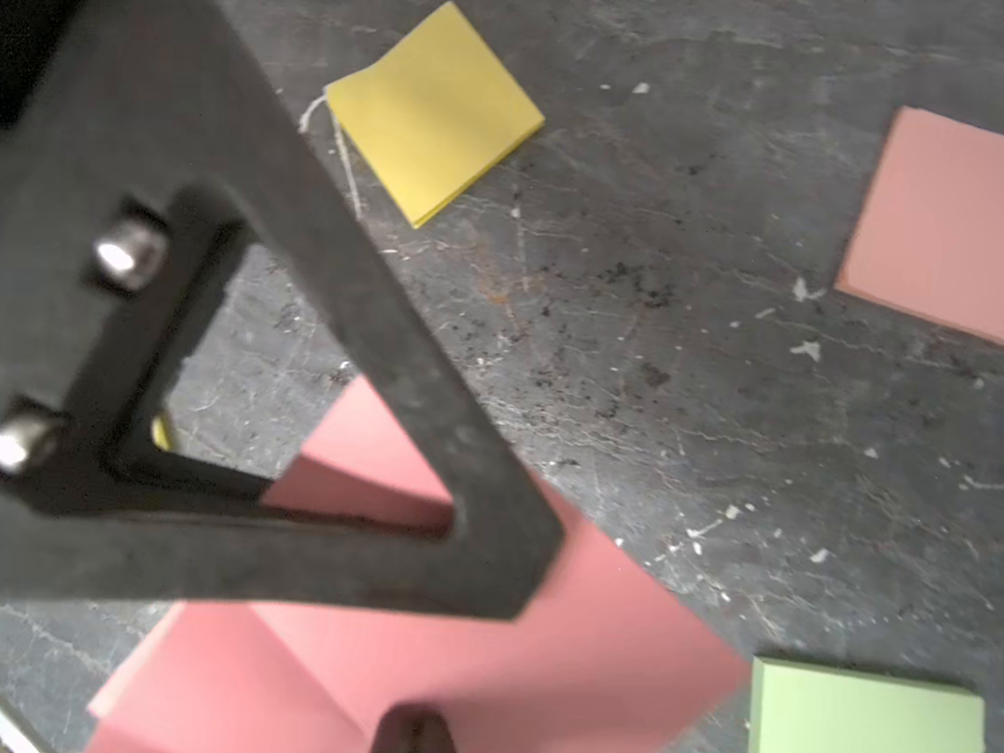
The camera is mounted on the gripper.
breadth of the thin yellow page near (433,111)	7.8 centimeters
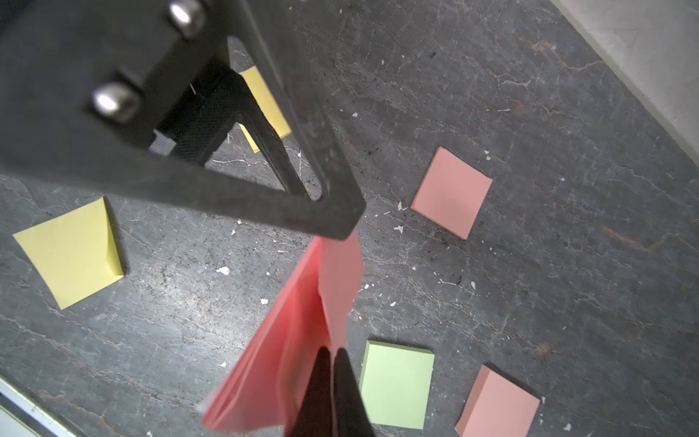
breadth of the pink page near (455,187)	7.9 centimeters
